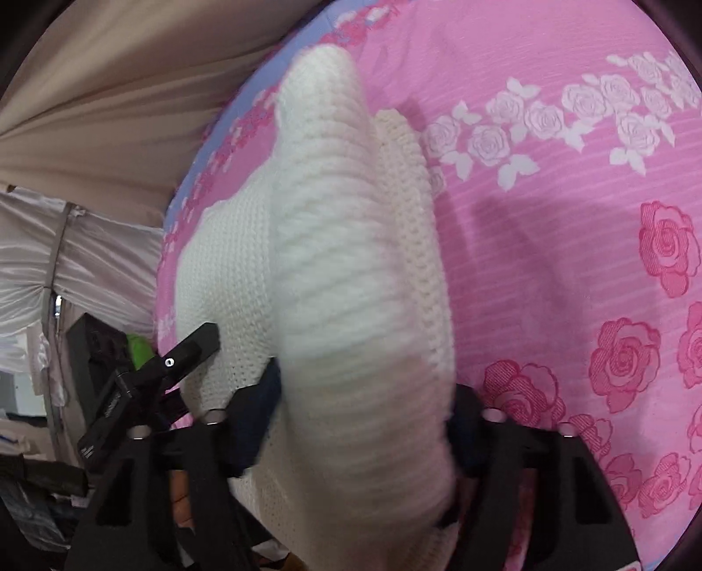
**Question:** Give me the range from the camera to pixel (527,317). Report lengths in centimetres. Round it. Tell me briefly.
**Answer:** From the viewpoint of this photo, pixel (527,317) is 9 cm away.

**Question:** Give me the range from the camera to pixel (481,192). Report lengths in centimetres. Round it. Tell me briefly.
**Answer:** From the viewpoint of this photo, pixel (481,192) is 11 cm away.

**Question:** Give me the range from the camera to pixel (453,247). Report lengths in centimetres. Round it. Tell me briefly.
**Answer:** From the viewpoint of this photo, pixel (453,247) is 12 cm away.

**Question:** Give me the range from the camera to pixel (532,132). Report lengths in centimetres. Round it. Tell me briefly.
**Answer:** From the viewpoint of this photo, pixel (532,132) is 9 cm away.

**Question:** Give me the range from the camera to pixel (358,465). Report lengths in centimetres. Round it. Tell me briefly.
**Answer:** From the viewpoint of this photo, pixel (358,465) is 8 cm away.

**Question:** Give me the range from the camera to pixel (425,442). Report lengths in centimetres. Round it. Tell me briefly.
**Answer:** From the viewpoint of this photo, pixel (425,442) is 8 cm away.

